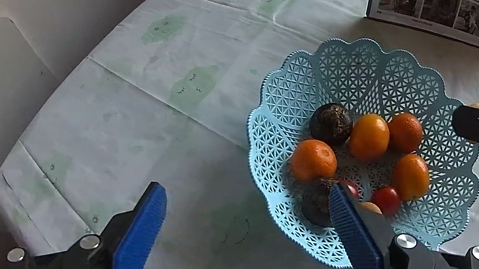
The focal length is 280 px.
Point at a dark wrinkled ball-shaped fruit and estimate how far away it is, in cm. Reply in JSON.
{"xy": [331, 123], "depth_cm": 24.5}
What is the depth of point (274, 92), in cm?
24.6
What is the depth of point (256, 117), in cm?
22.4
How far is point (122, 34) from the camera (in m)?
0.37
